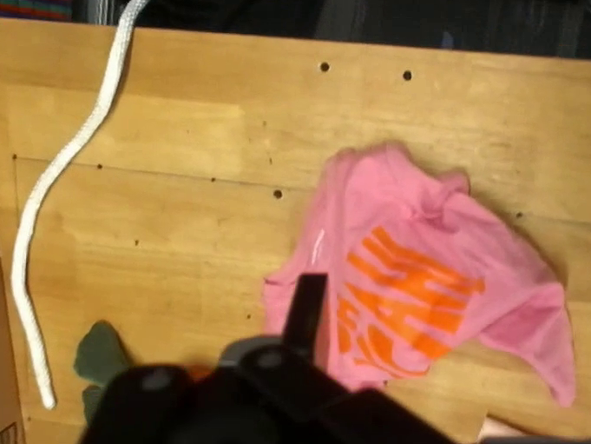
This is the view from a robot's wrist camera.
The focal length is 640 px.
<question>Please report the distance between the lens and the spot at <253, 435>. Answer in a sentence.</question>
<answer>The spot at <253, 435> appears at a camera distance of 11.6 cm.</answer>
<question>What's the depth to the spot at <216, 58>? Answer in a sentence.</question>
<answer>The distance from the camera to the spot at <216, 58> is 63.6 cm.</answer>
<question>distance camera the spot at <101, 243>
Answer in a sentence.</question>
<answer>By my estimate, the spot at <101, 243> is 72.0 cm from the camera.</answer>
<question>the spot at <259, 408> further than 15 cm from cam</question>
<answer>No.</answer>
